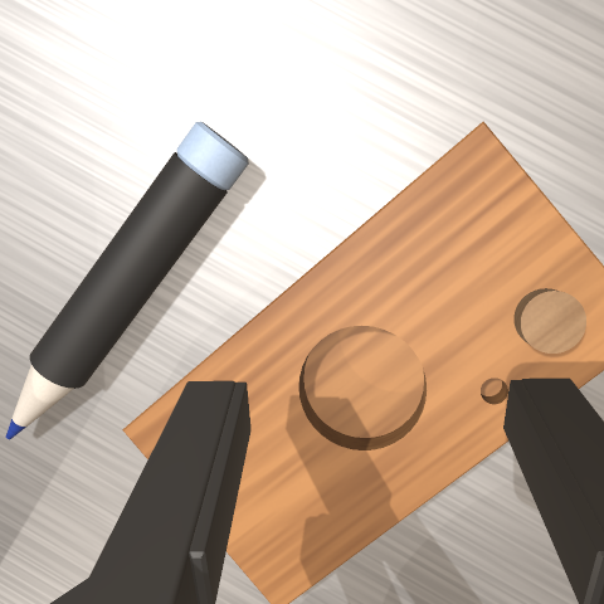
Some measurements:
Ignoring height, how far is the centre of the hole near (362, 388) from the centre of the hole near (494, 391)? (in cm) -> 3.1 cm.
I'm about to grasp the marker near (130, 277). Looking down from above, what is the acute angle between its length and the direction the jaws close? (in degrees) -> 51°.
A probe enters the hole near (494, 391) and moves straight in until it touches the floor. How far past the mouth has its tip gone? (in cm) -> 0.7 cm.
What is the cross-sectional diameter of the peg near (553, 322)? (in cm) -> 1.4 cm.
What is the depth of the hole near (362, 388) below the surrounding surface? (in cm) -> 0.9 cm.
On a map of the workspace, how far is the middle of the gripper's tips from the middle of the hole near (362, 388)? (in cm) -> 0.7 cm.
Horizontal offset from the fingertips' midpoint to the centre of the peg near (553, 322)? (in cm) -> 4.0 cm.
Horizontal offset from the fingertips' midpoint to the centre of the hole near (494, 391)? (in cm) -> 2.8 cm.
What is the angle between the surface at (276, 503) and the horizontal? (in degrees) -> 0°.
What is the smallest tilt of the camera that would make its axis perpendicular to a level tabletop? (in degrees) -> 10°.
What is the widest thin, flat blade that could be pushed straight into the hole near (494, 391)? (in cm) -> 0.6 cm.
